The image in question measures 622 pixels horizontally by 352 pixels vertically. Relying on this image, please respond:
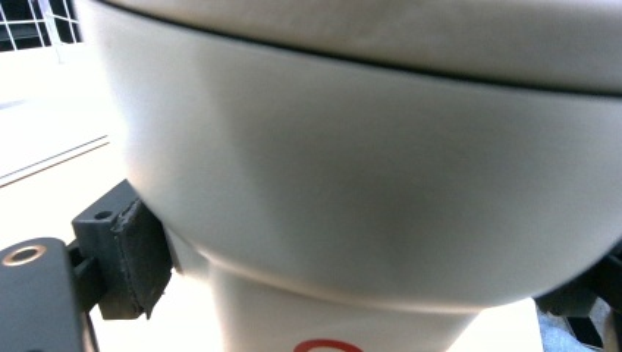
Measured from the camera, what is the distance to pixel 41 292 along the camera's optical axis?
0.057m

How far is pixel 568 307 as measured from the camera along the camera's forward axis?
0.252 feet

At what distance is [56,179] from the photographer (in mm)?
209

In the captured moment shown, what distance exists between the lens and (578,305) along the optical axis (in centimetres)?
7.6

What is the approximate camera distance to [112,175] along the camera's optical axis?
22.1 cm

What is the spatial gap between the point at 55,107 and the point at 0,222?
123 mm

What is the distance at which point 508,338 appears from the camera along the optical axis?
154mm

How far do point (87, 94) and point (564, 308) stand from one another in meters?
0.356

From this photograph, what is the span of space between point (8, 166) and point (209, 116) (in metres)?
0.229

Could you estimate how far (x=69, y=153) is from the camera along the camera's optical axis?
0.741ft

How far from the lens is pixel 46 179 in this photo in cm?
20.8

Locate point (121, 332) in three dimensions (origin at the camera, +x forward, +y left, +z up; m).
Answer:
(0.120, 0.072, -0.059)

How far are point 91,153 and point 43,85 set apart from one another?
118 millimetres

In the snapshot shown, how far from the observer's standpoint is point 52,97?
27.5 centimetres

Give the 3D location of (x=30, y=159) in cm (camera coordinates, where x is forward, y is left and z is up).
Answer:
(20.4, 18.2, 1.1)

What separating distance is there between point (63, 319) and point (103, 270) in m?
0.021

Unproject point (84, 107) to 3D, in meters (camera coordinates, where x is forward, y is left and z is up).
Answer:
(0.265, 0.190, 0.058)
